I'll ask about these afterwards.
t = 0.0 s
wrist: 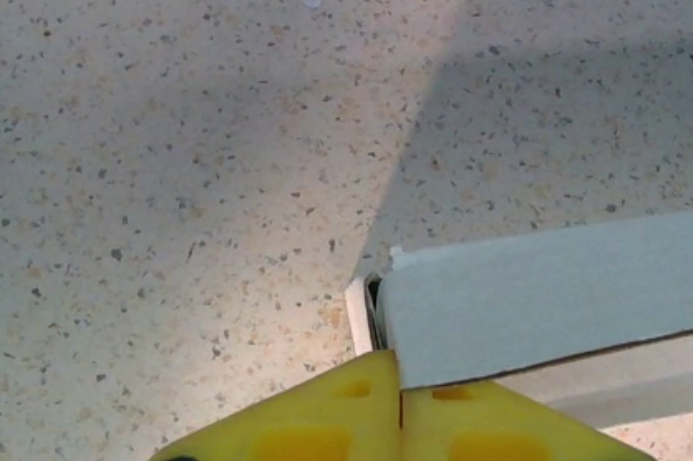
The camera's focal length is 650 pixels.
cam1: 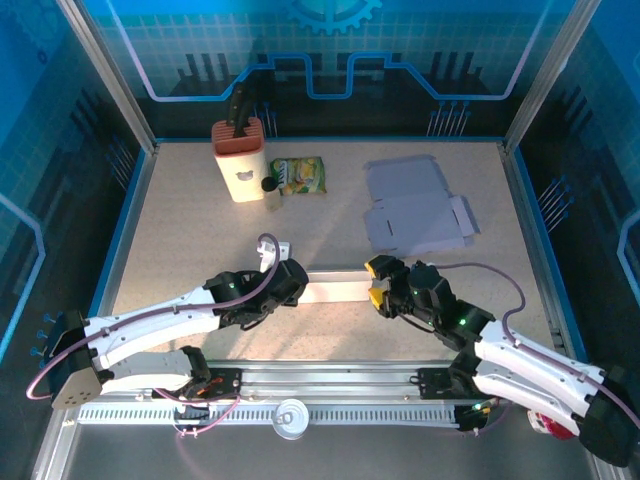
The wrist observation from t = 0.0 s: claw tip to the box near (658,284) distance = 0.044 meters
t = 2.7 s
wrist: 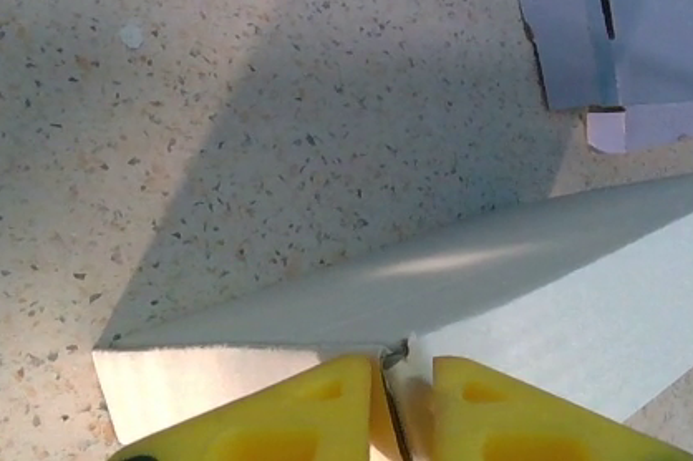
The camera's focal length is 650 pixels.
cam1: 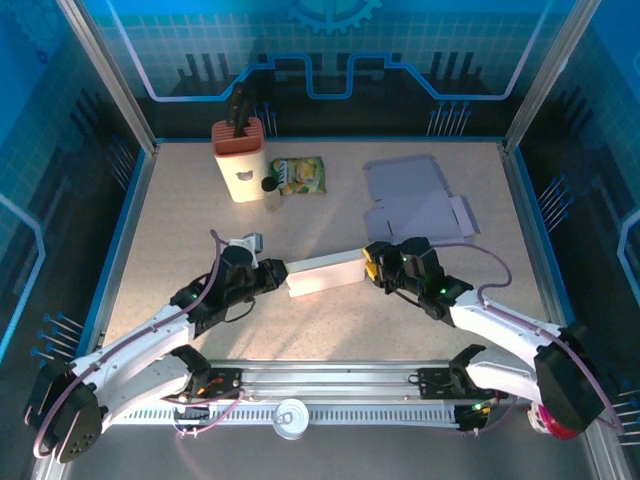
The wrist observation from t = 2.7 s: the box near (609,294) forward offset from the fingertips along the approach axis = 0.040 meters
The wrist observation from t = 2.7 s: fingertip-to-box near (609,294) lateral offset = Right 0.043 meters
